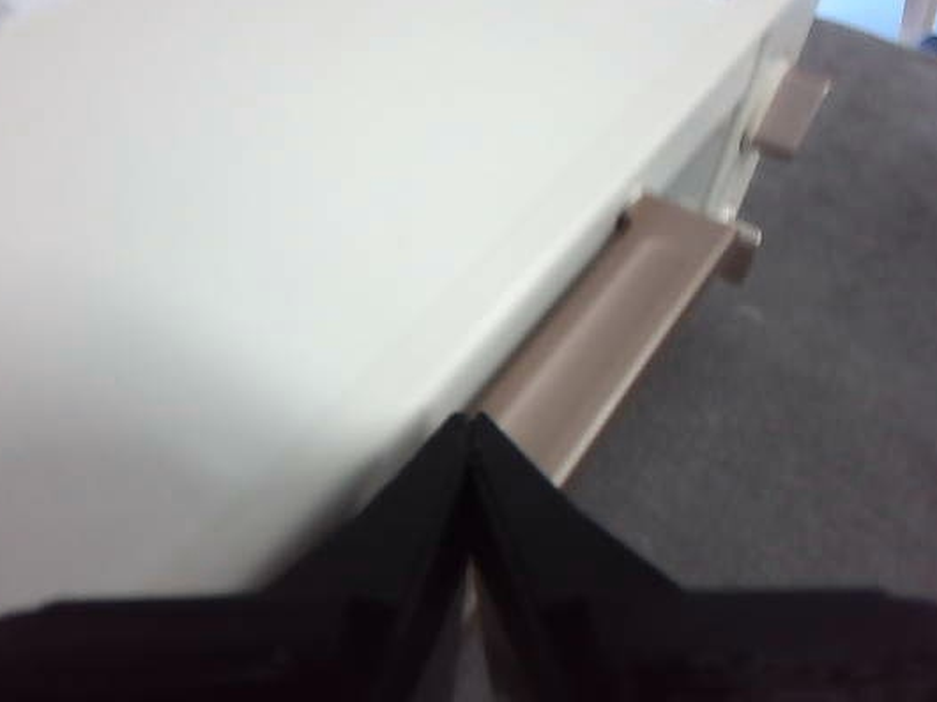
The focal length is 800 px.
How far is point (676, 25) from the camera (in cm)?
23.7
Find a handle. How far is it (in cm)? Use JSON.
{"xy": [557, 391], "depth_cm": 16.6}
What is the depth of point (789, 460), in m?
0.372
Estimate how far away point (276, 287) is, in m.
0.165
